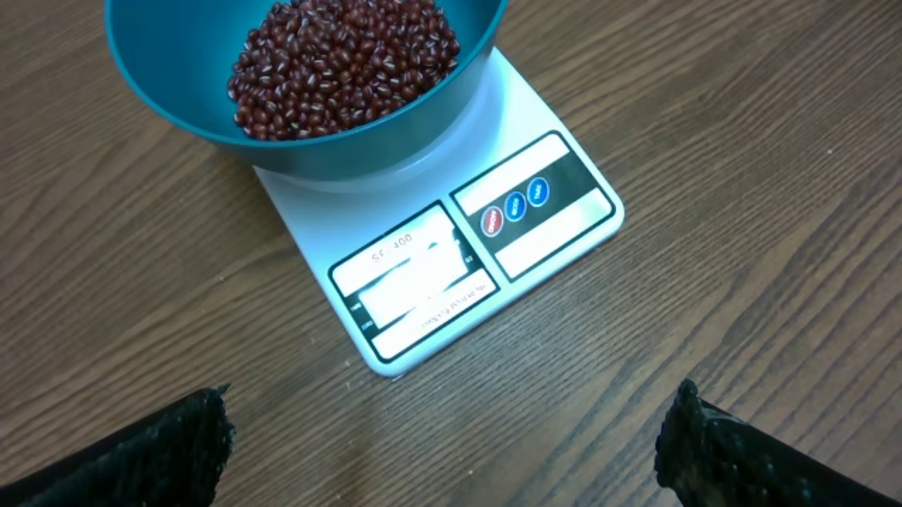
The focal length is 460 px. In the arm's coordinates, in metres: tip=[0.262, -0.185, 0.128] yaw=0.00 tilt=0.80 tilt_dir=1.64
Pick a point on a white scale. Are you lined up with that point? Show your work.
White scale: at (430, 238)
Spot straight below the gripper: (470, 418)
Gap right in the image ≈ -0.020 m
Gap up in the image ≈ 0.086 m
Image right, in the arm's axes = (cos(yaw), sin(yaw)) = (cos(0.00), sin(0.00)) = (1.000, 0.000)
Image up, in the arm's axes = (-sin(yaw), cos(yaw)) = (0.000, 1.000)
Move = gap right × image right + gap up × image up = -0.020 × (1.000, 0.000) + 0.086 × (0.000, 1.000) = (-0.020, 0.086) m
Target = tip + move = (0.262, -0.185) + (-0.020, 0.086) = (0.242, -0.099) m
Length of the move = √((-0.020)² + 0.086²) = 0.088 m
Lined up (within 0.02 m)? 0.088 ≥ 0.02, so no
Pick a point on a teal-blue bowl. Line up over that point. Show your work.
Teal-blue bowl: at (176, 37)
Spot straight below the gripper: (470, 418)
Gap right in the image ≈ -0.135 m
Gap up in the image ≈ 0.166 m
Image right, in the arm's axes = (cos(yaw), sin(yaw)) = (cos(0.00), sin(0.00)) = (1.000, 0.000)
Image up, in the arm's axes = (-sin(yaw), cos(yaw)) = (0.000, 1.000)
Move = gap right × image right + gap up × image up = -0.135 × (1.000, 0.000) + 0.166 × (0.000, 1.000) = (-0.135, 0.166) m
Target = tip + move = (0.262, -0.185) + (-0.135, 0.166) = (0.127, -0.019) m
Length of the move = √((-0.135)² + 0.166²) = 0.214 m
Lined up before moving (within 0.02 m)? 0.214 ≥ 0.02, so no
